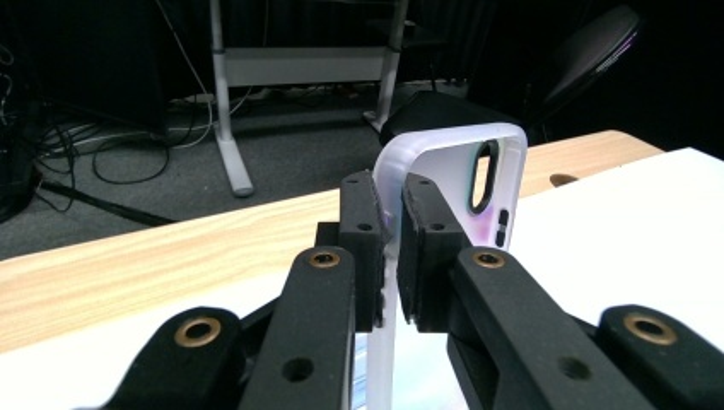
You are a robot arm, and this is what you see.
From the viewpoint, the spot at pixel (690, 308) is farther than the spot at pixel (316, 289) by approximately 212 mm.
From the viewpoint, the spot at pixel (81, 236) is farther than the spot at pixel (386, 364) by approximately 981 mm.
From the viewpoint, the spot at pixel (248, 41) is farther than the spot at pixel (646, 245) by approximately 1232 mm.
